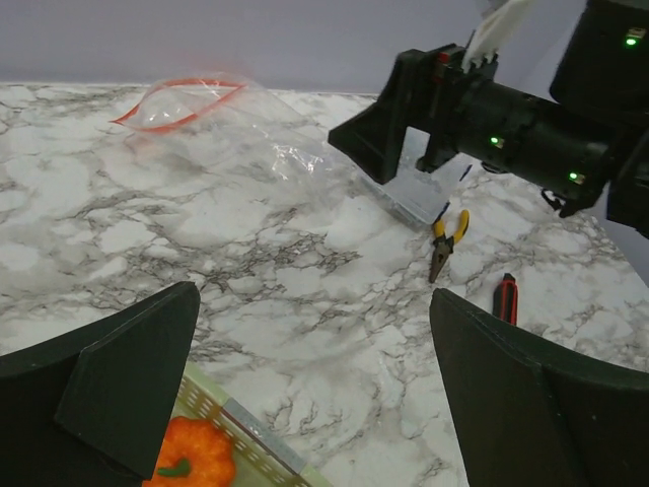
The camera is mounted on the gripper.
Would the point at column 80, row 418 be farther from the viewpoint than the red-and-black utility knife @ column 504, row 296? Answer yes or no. no
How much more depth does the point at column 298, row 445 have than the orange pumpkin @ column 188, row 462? 8.5 cm
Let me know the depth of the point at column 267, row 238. 50.9 cm
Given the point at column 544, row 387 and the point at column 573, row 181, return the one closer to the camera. the point at column 544, row 387
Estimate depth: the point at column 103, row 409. 8.7 cm
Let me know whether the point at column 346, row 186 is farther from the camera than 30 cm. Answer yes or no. yes
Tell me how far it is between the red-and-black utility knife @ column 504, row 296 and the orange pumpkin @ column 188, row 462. 45.9 cm
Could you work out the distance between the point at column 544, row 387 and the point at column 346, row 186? 54.6 cm
